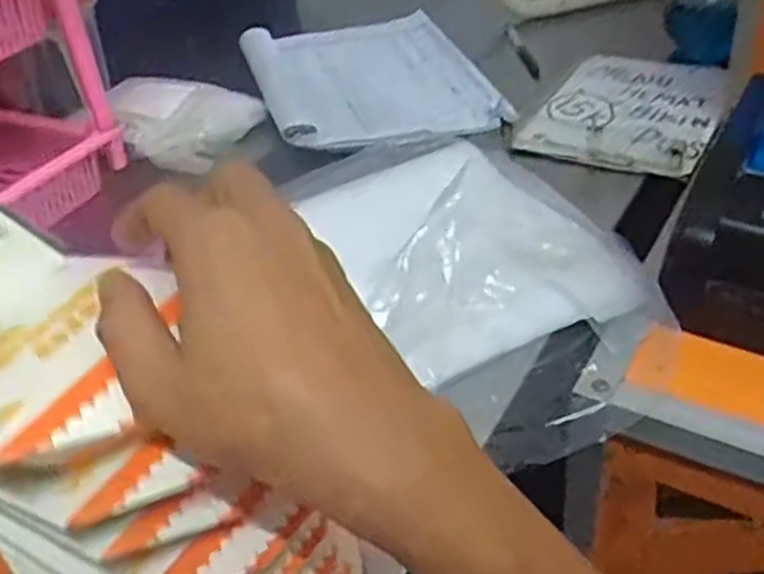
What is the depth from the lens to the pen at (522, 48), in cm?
82.4
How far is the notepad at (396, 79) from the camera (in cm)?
78.5
